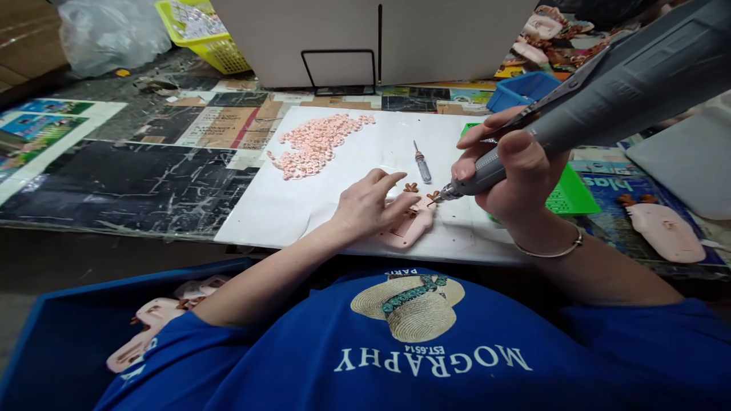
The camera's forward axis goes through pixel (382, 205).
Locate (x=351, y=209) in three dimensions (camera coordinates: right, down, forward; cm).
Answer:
(-3.6, 0.7, 21.1)

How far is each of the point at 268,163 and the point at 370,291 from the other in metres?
0.335

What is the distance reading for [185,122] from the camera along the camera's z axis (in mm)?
394

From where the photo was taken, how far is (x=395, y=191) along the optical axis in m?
0.310

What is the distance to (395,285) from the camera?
0.211m

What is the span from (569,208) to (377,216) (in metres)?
0.320

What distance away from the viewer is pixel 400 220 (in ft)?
0.891

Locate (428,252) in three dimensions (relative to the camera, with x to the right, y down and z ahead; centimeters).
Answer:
(6.8, 9.2, 26.4)

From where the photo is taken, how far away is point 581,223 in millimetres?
294

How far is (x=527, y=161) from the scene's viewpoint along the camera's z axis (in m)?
0.110

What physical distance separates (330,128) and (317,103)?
0.122 metres

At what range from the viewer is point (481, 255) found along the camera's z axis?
266mm

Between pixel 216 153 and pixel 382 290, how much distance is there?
1.456ft

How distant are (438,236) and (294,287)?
215 mm

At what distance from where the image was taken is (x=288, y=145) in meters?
0.357

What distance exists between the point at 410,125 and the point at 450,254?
1.138 ft

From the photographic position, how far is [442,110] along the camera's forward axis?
16.29 inches

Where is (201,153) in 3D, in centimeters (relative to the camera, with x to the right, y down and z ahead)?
(-35.6, -13.5, 35.4)
